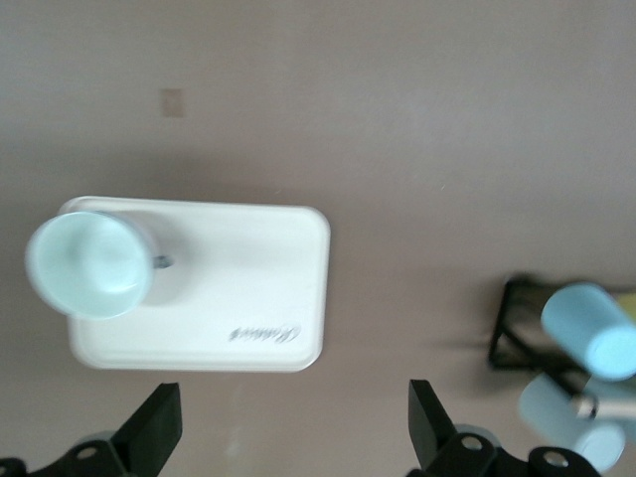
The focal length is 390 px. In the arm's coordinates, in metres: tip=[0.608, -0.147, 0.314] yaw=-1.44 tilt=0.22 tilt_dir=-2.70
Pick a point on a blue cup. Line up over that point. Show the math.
Blue cup: at (588, 331)
Going straight down, the gripper lands at: (293, 218)
Offset right in the image ≈ 0.297 m
Offset up in the image ≈ -0.099 m
Image right, in the arm's axes = (cos(yaw), sin(yaw)) = (cos(-1.44), sin(-1.44)) = (0.130, -0.991)
Image up, in the arm's axes = (-sin(yaw), cos(yaw)) = (0.991, 0.130)
Move = offset right × image right + offset up × image up = 0.297 × (0.130, -0.991) + (-0.099) × (0.991, 0.130) = (-0.059, -0.307) m
Goal = tip + move = (0.608, -0.147) + (-0.059, -0.307) = (0.549, -0.454) m
Length of the move = √((-0.059)² + (-0.307)²) = 0.313 m
Already lined up (within 0.02 m)? 0.313 ≥ 0.02, so no
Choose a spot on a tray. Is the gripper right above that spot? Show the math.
Tray: at (249, 299)
Going straight down, the gripper lands at: (293, 218)
Offset right in the image ≈ -0.059 m
Offset up in the image ≈ -0.103 m
Image right, in the arm's axes = (cos(yaw), sin(yaw)) = (cos(-1.44), sin(-1.44)) = (0.130, -0.991)
Image up, in the arm's axes = (-sin(yaw), cos(yaw)) = (0.991, 0.130)
Move = offset right × image right + offset up × image up = -0.059 × (0.130, -0.991) + (-0.103) × (0.991, 0.130) = (-0.110, 0.045) m
Goal = tip + move = (0.608, -0.147) + (-0.110, 0.045) = (0.498, -0.102) m
Length of the move = √((-0.110)² + 0.045²) = 0.119 m
Lined up (within 0.02 m)? 0.119 ≥ 0.02, so no
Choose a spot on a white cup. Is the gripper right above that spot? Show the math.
White cup: at (90, 263)
Going straight down, the gripper lands at: (293, 218)
Offset right in the image ≈ -0.235 m
Offset up in the image ≈ -0.041 m
Image right, in the arm's axes = (cos(yaw), sin(yaw)) = (cos(-1.44), sin(-1.44)) = (0.130, -0.991)
Image up, in the arm's axes = (-sin(yaw), cos(yaw)) = (0.991, 0.130)
Move = offset right × image right + offset up × image up = -0.235 × (0.130, -0.991) + (-0.041) × (0.991, 0.130) = (-0.071, 0.228) m
Goal = tip + move = (0.608, -0.147) + (-0.071, 0.228) = (0.537, 0.081) m
Length of the move = √((-0.071)² + 0.228²) = 0.239 m
Lined up (within 0.02 m)? 0.239 ≥ 0.02, so no
